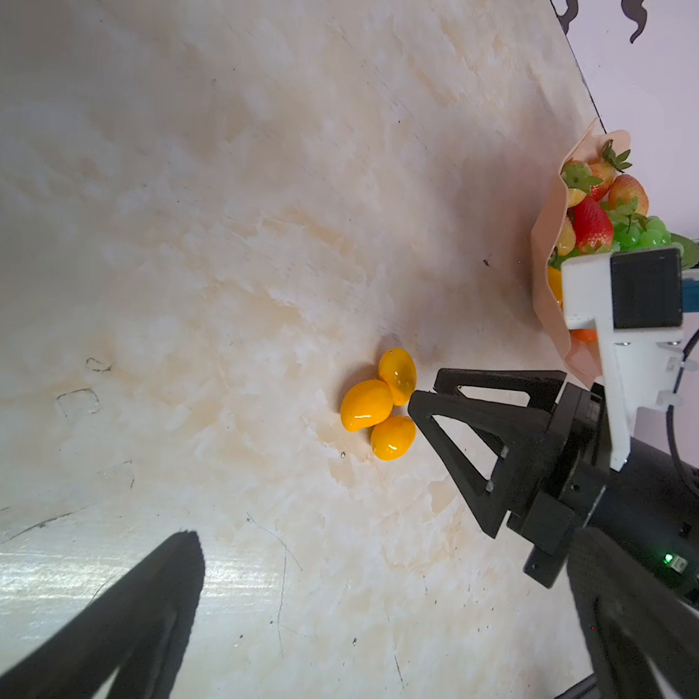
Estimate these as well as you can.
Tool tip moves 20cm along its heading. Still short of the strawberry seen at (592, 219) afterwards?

yep

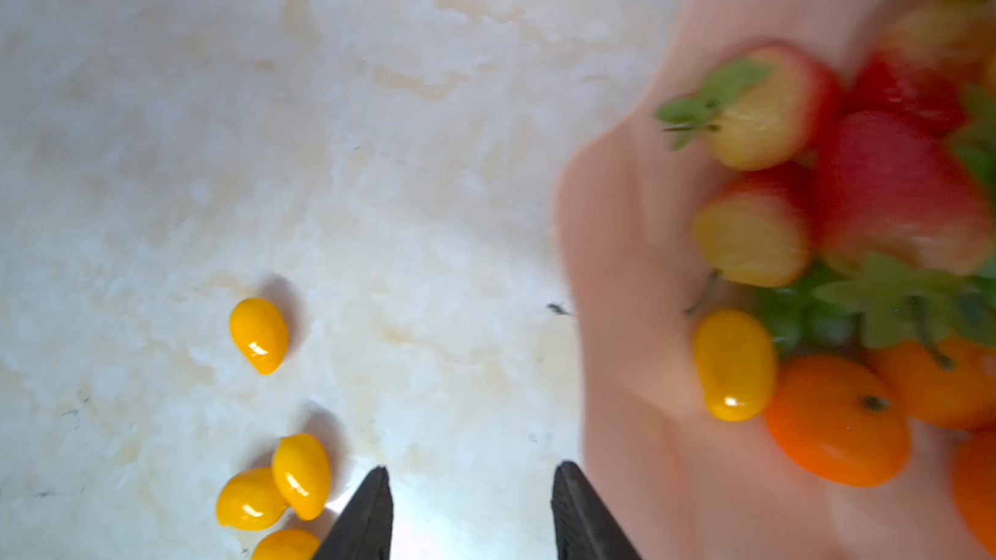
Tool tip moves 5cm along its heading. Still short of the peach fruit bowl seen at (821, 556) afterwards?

nope

